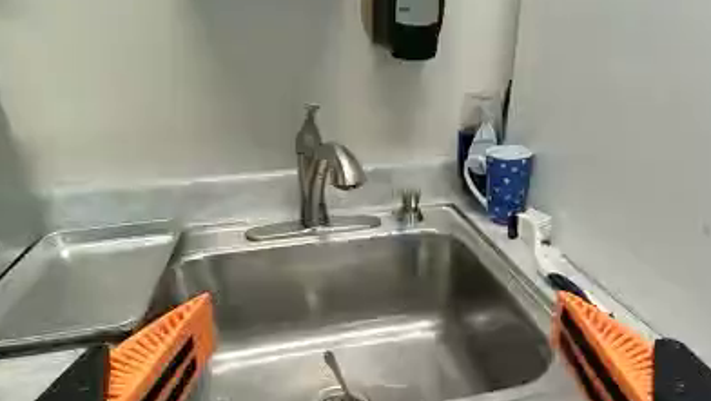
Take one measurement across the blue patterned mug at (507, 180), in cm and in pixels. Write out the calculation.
Real size ≈ 12.1 cm
Endpoints: (487, 155), (525, 203)
Apparent size = √((525 - 487)² + (203 - 155)²) = 61 px
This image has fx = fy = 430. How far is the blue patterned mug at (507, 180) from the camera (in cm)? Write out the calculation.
Depth = focal length · real size / apparent size = 430 · 12.1 / 61 = 85.3 cm
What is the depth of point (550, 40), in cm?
74.7
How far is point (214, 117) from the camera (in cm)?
82.9
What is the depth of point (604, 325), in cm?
14.9
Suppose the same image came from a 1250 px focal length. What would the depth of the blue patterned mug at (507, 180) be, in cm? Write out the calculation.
Depth = focal length · real size / apparent size = 1250 · 12.1 / 61 = 248.0 cm
